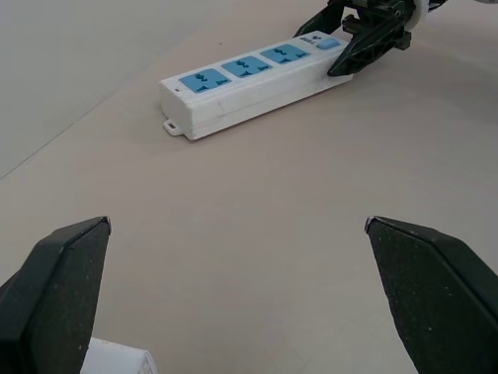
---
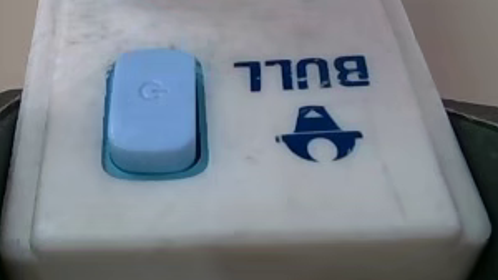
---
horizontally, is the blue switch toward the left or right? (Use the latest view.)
left
